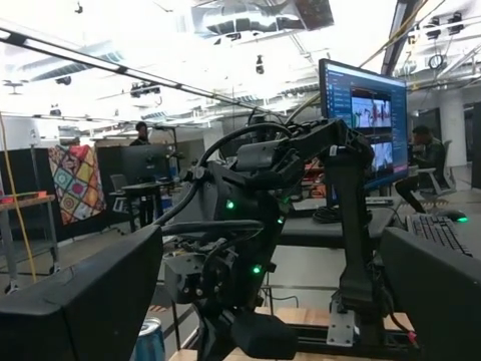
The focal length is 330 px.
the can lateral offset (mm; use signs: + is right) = -142
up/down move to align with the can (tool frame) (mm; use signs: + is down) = 311
